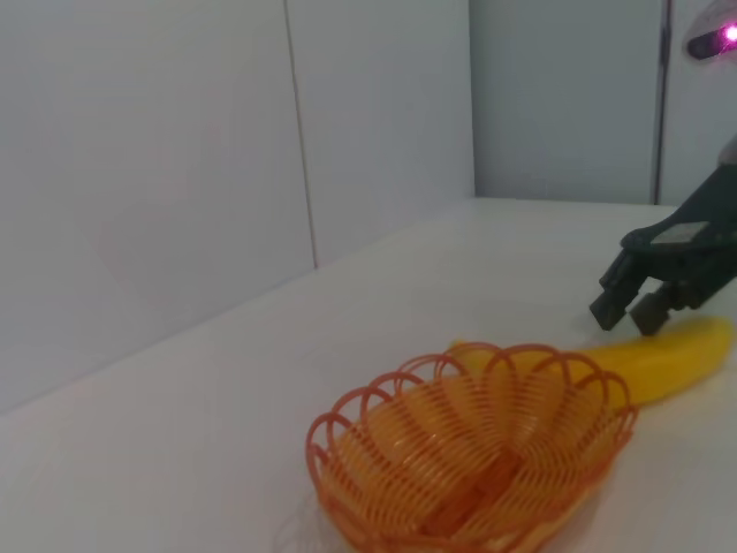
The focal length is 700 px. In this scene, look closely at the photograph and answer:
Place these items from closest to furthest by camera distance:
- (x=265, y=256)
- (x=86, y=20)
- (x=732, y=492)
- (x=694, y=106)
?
(x=732, y=492)
(x=86, y=20)
(x=265, y=256)
(x=694, y=106)

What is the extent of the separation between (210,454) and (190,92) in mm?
304

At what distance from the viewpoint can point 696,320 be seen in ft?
1.570

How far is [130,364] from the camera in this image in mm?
546

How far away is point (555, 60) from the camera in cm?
87.3

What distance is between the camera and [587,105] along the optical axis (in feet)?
2.842

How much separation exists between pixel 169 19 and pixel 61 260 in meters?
0.204

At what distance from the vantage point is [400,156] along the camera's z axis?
2.704 feet

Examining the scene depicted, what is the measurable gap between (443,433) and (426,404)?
0.017 meters

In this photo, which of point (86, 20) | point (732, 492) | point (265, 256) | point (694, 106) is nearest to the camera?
point (732, 492)

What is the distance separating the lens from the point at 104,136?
1.688 feet

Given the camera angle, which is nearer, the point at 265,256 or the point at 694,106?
the point at 265,256

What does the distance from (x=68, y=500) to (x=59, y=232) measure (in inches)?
7.87

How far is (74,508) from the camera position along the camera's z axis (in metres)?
0.372

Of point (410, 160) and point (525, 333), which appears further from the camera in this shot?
point (410, 160)

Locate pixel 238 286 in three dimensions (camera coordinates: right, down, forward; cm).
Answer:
(-11.2, 0.6, 64.5)

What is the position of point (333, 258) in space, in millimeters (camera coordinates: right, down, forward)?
(-30, -23, 752)

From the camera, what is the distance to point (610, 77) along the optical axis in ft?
2.759

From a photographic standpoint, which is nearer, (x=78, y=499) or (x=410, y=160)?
(x=78, y=499)

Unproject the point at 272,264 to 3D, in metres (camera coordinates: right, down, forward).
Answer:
(-0.085, -0.015, 0.676)

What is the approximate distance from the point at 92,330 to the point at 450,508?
12.74 inches

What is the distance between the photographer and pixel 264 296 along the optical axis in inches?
26.34

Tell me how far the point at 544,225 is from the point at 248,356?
1.394 feet
